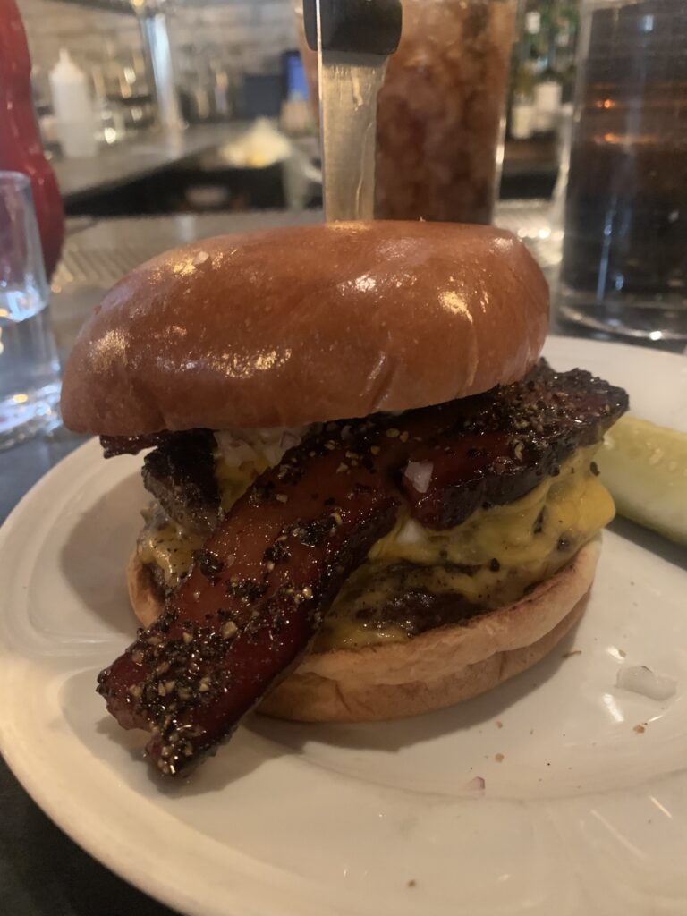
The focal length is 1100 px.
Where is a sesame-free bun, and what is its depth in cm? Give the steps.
Position in the image: (308, 328)
Opposite edges: (66, 368), (546, 292)
Size in the image = √((546 − 66)² + (368 − 292)²) = 486 px
Physical size ≈ 11.1 cm
Distance = focal length × physical size ÷ size in the image = 1100 × 11.1 ÷ 486 = 25.1 cm
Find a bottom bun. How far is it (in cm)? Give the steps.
Position in the image: (420, 657)
Opposite edges: (146, 624), (581, 614)
Size in the image = √((581 − 146)² + (624 − 614)²) = 435 px
Physical size ≈ 10.3 cm
Distance = focal length × physical size ÷ size in the image = 1100 × 10.3 ÷ 435 = 26.0 cm
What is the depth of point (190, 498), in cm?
27.6
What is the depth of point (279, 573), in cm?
24.9
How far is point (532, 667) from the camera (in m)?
0.28
